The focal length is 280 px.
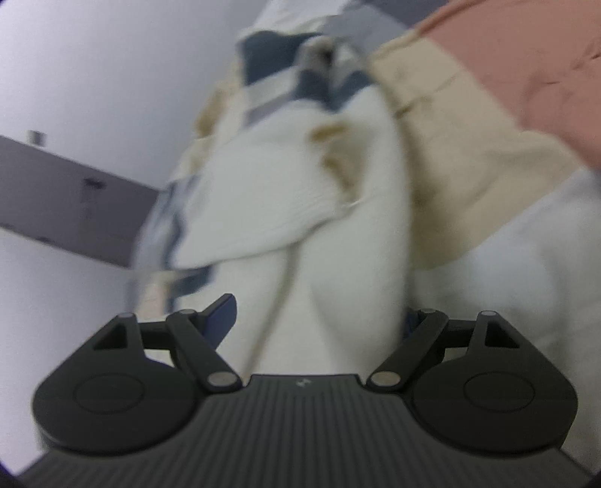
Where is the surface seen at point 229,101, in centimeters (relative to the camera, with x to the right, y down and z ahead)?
(-15.8, -28.1, 51.0)

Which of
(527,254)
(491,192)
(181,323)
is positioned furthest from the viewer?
(491,192)

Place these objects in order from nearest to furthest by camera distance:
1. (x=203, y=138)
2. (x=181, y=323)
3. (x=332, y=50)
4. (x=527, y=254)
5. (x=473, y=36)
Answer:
(x=181, y=323), (x=527, y=254), (x=473, y=36), (x=332, y=50), (x=203, y=138)

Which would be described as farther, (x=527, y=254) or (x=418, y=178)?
(x=418, y=178)

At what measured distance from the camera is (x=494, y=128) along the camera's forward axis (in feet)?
0.439

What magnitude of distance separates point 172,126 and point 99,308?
1438 mm

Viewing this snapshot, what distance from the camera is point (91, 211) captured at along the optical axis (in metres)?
1.416

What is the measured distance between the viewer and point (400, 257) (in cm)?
13.4

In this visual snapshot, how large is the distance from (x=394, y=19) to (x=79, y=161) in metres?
1.637

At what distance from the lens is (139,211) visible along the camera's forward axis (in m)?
1.543

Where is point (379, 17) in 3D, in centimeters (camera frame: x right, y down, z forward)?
(9.4, -27.6, 25.8)

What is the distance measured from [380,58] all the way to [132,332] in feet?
1.026

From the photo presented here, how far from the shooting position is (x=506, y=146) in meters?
0.126

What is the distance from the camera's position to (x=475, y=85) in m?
0.150

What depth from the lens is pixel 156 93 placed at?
0.991 m

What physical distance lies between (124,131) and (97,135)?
0.173m

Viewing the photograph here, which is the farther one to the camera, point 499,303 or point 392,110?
point 392,110

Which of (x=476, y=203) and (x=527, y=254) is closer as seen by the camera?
(x=527, y=254)

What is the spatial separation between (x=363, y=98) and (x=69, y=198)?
1.901 meters

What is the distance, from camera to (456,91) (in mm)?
163

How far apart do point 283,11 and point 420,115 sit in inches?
15.49

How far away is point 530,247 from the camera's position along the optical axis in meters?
0.106

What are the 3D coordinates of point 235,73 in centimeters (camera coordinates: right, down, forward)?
(-15.0, -35.0, 50.8)
